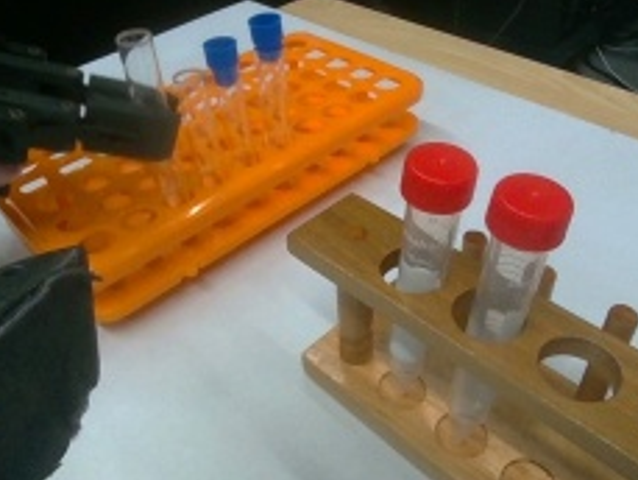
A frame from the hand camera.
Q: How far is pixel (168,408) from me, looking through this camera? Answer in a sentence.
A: The estimated depth of pixel (168,408) from the camera is 27 cm.
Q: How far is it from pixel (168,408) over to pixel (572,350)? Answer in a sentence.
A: Pixel (572,350) lies at a distance from pixel (168,408) of about 17 cm.
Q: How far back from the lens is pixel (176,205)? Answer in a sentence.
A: From where the picture was taken, pixel (176,205) is about 30 cm away.
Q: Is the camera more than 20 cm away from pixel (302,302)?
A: Yes
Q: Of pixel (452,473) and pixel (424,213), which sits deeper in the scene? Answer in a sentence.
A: Comparing how far pixel (452,473) and pixel (424,213) are from the camera, the farther is pixel (452,473).
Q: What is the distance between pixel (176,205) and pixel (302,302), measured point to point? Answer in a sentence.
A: The 3D distance between pixel (176,205) and pixel (302,302) comes to 8 cm.
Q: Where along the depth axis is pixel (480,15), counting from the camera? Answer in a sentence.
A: From where the picture was taken, pixel (480,15) is about 155 cm away.
